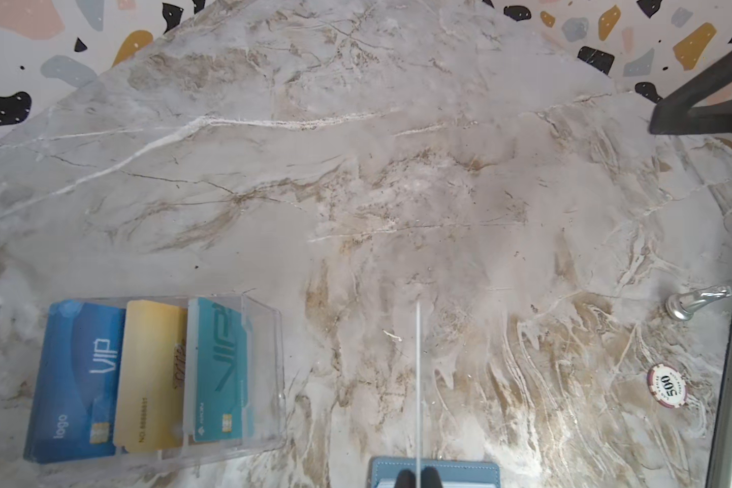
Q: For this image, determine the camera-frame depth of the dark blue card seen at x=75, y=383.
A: approx. 0.200 metres
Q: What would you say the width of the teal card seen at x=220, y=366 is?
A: approx. 0.039 metres
